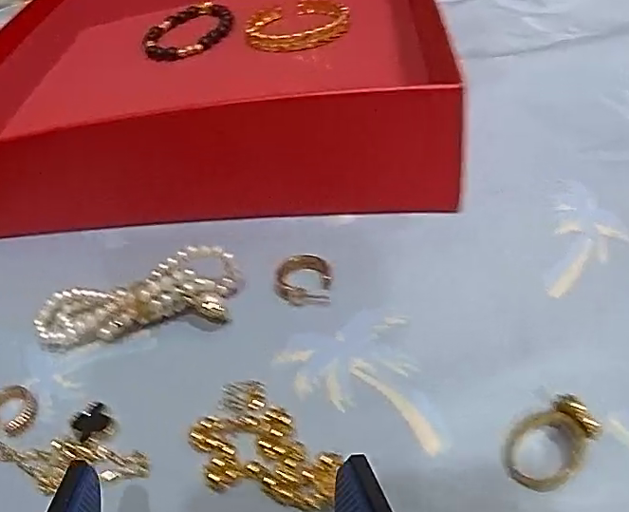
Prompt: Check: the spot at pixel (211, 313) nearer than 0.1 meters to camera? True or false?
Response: False

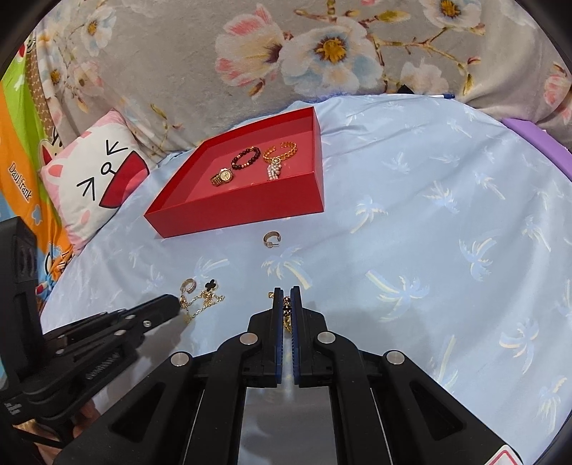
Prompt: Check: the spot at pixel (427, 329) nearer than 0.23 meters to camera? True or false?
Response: True

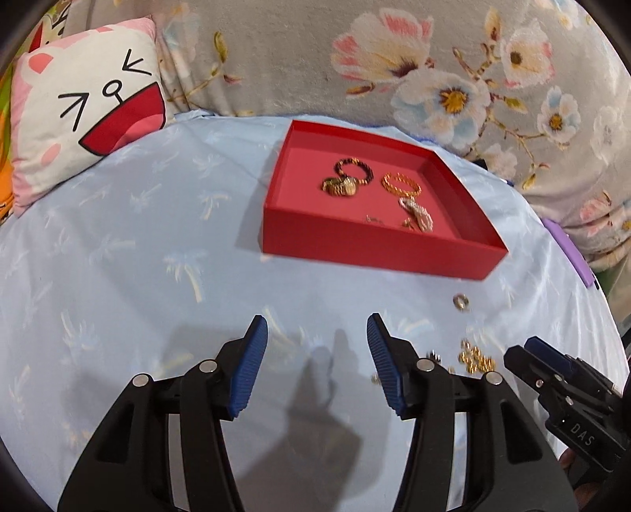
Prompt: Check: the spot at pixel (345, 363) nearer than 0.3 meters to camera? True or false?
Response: True

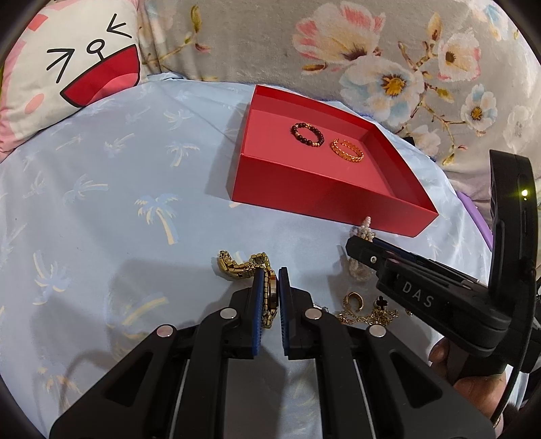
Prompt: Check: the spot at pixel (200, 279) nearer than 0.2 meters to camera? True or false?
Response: True

